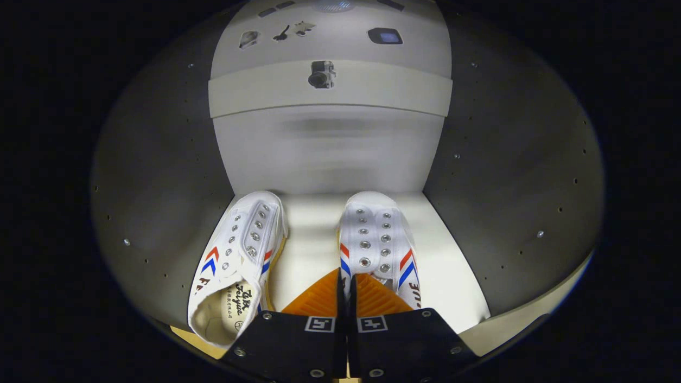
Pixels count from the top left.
depth of the white back panel at column 329, row 152
0.254 m

depth of pixel column 297, row 275
0.184 m

depth of pixel column 274, row 102
0.197 m

depth of the shoe cabinet at column 316, row 233
0.239 m

depth of pixel column 390, row 78
0.180 m

depth of pixel column 214, row 103
0.178 m

Based on this photo, what's the distance between the white back panel at column 329, row 152 and the shoe cabinet at column 316, row 233?
0.135 m

